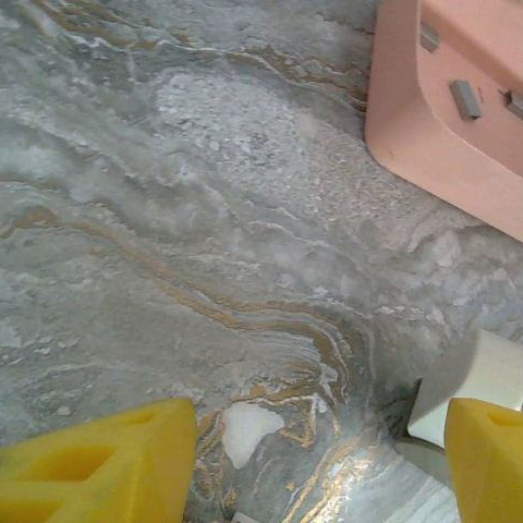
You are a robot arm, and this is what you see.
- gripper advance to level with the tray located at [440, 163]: 12 centimeters.
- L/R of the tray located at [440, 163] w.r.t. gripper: Right.
